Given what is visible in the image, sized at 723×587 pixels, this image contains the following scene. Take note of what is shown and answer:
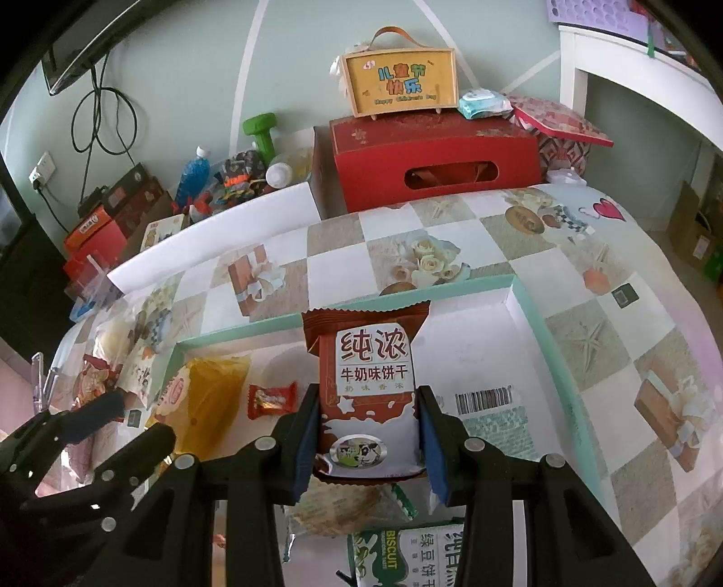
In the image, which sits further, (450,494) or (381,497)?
(381,497)

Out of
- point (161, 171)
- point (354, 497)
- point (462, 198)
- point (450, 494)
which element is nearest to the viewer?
point (450, 494)

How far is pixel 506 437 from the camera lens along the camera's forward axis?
124 millimetres

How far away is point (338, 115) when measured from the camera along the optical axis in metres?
0.48

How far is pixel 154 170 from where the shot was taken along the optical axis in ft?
1.54

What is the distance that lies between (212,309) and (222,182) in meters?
0.38

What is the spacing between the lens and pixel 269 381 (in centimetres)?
20.2

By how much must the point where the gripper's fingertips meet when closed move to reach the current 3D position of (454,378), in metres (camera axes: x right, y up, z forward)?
(0.058, -0.004, 0.049)

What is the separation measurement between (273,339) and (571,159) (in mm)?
627

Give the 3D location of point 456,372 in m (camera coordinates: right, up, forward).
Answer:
(0.061, -0.037, 0.180)

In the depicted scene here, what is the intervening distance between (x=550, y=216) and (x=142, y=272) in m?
0.59

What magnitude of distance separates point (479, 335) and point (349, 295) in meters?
0.11

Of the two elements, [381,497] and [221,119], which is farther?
[221,119]

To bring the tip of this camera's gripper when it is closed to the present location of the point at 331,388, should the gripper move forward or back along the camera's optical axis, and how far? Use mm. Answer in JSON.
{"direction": "back", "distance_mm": 20}

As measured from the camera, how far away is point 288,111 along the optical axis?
1.486 ft

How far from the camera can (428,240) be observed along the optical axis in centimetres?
26.0

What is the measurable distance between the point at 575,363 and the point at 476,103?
462 mm

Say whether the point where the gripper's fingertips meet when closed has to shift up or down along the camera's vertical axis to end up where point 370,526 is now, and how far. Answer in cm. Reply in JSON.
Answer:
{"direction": "down", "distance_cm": 6.9}

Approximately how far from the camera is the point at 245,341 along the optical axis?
0.22 m

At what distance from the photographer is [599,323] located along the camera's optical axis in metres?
0.17

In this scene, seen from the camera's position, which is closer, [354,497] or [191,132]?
[354,497]

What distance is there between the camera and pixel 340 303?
237mm

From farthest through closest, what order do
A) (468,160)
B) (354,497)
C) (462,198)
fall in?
1. (468,160)
2. (462,198)
3. (354,497)

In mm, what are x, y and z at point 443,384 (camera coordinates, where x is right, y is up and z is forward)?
(51, -44, 177)

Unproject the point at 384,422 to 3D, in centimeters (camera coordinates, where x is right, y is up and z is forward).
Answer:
(0.7, -4.0, 10.1)

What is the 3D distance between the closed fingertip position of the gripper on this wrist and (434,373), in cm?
7.1

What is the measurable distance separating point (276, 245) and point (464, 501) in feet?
1.00
